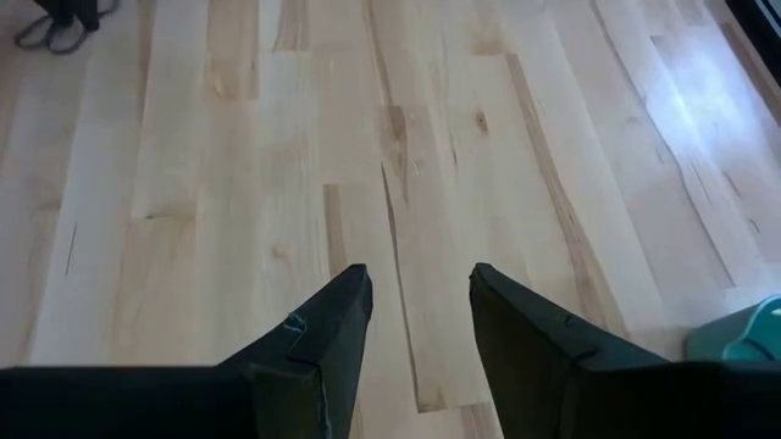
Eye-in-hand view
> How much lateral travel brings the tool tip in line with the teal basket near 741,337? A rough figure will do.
0.17 meters right.
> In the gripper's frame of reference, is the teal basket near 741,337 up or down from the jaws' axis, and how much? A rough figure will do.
It's 0.08 meters down in the gripper's frame.
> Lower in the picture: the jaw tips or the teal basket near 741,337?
The teal basket near 741,337 is lower in the picture.
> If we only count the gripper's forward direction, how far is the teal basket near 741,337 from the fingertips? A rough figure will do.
It's 0.07 meters.
